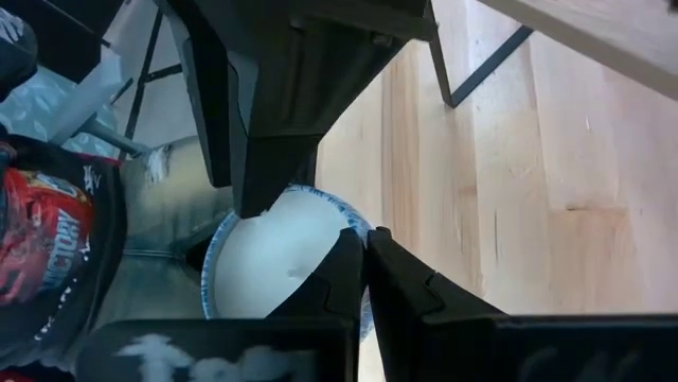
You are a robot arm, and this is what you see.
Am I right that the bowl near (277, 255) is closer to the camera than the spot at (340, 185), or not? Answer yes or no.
yes
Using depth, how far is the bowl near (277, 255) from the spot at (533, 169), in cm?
about 21.2 centimetres
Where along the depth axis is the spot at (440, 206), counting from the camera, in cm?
about 26.8 centimetres
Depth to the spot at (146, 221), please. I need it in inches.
about 25.2 inches
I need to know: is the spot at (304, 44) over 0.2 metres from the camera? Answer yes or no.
no
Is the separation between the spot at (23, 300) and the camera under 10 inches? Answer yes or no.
no
